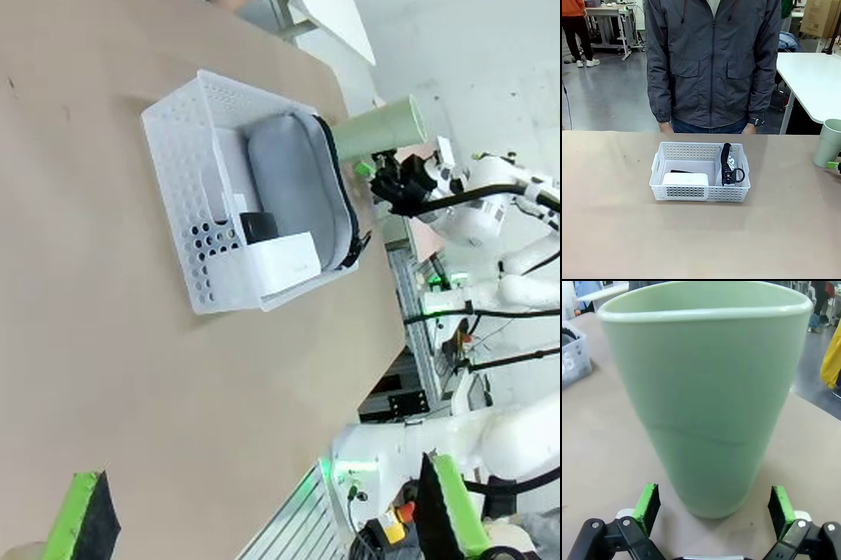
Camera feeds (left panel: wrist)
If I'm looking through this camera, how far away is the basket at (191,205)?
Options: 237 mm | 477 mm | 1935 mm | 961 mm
477 mm
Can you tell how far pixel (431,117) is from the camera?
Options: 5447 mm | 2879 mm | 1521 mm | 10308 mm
2879 mm
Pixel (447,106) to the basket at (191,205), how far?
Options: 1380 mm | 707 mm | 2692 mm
2692 mm
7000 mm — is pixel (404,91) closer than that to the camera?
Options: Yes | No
Yes
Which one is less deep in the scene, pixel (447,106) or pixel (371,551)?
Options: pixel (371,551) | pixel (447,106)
pixel (371,551)
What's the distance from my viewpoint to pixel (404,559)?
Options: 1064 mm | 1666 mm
1064 mm
